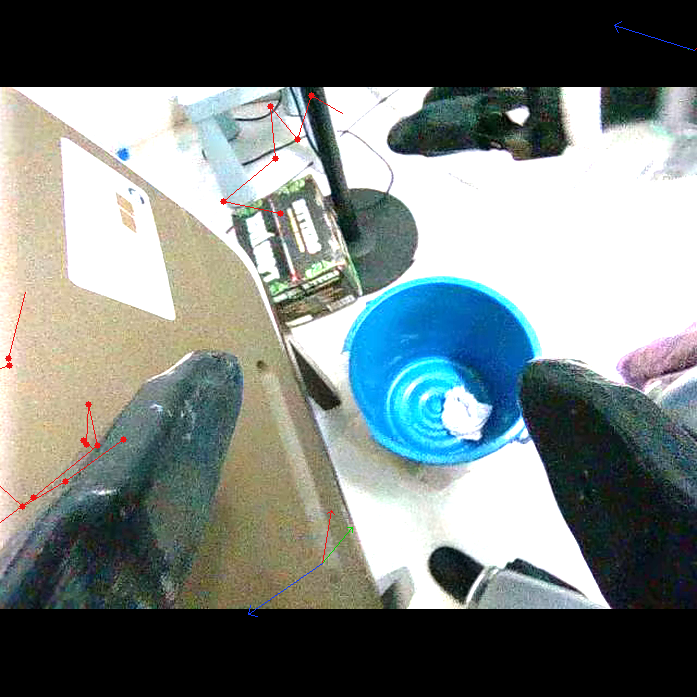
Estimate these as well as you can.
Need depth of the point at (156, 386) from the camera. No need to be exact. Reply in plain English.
About 73mm.
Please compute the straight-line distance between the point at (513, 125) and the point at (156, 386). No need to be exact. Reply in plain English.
About 256mm.
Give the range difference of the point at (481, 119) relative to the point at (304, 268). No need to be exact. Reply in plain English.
Roughly -552mm.
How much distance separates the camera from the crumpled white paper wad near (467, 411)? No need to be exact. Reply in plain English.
Around 788mm.
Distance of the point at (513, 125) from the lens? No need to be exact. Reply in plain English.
Estimated at 251mm.
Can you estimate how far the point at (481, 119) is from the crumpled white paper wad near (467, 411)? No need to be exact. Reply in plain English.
About 601mm.
